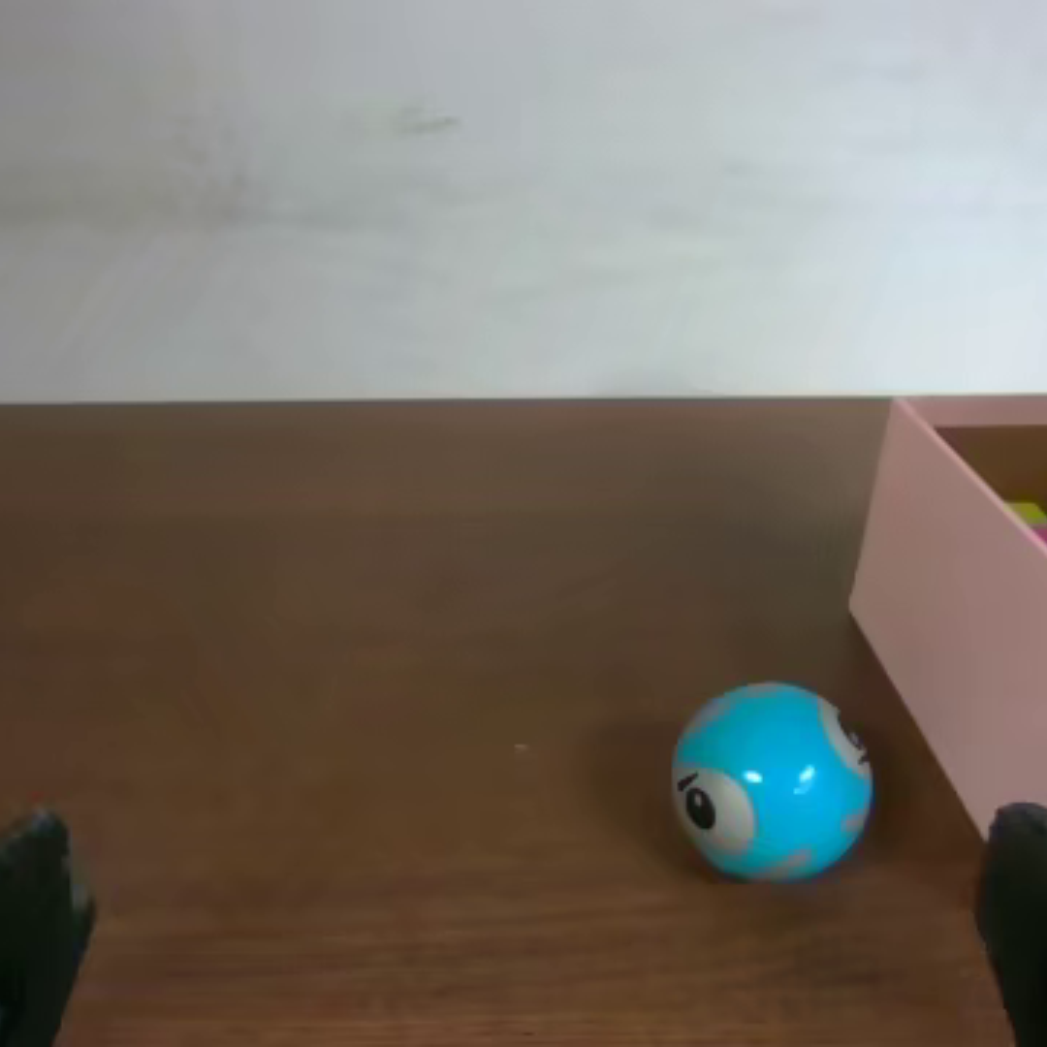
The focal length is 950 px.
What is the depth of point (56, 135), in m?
0.533
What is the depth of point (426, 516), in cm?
48.7
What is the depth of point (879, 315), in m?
0.611
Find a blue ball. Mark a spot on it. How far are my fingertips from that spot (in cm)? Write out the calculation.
Where the fingertips would meet: at (532, 860), depth ≈ 9.5 cm
Blue ball: at (775, 780), depth ≈ 26.4 cm
Forward = object depth − fingertip depth = 26.4 − 9.5 = 16.9 cm
Right of the fingertips ≈ 6.6 cm
Down from the fingertips ≈ 3.8 cm
Distance = √(forward² + right² + down²) = √(16.9² + 6.6² + 3.8²) = 18.5 cm
